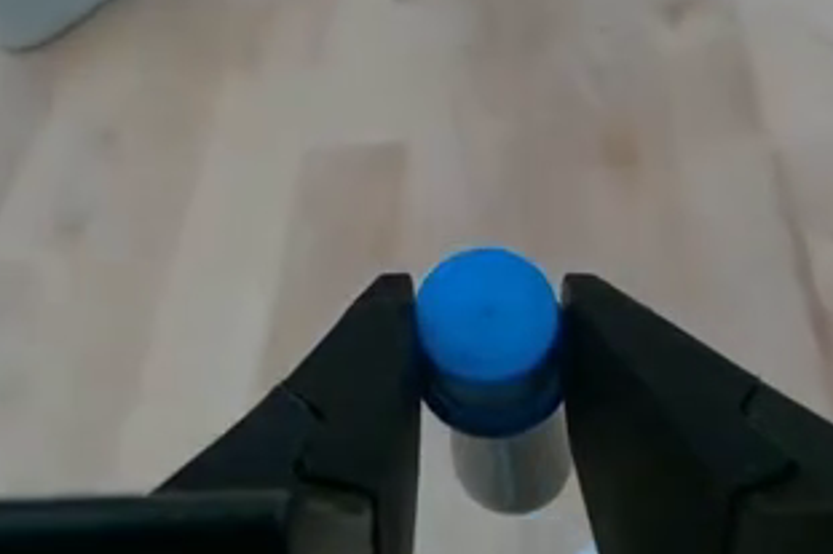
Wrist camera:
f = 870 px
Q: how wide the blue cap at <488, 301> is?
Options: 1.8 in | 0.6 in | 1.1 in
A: 0.6 in
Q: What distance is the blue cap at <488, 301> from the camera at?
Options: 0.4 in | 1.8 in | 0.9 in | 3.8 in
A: 3.8 in
